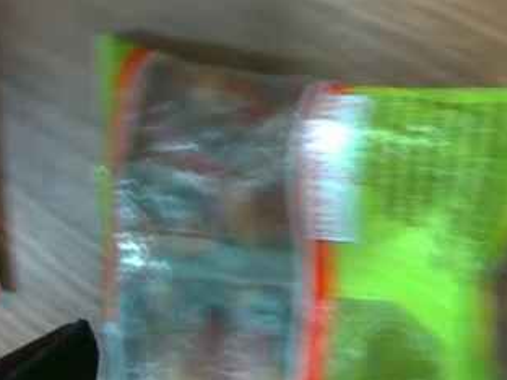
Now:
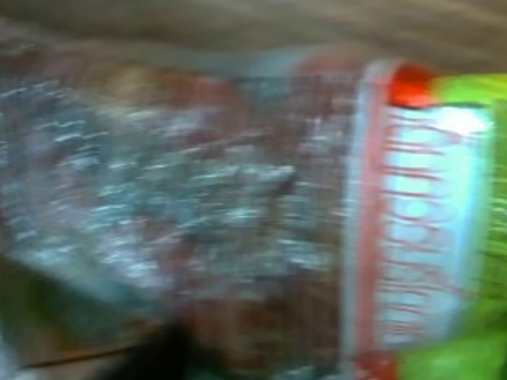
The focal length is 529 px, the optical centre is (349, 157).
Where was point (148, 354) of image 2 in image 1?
on the gripper
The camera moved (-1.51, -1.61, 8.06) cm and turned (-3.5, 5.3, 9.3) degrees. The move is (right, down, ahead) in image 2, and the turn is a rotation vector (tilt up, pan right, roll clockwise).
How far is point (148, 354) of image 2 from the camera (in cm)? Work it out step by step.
In image 1: it moves with the camera, so can't triangulate
Depth ≈ 7.8 cm
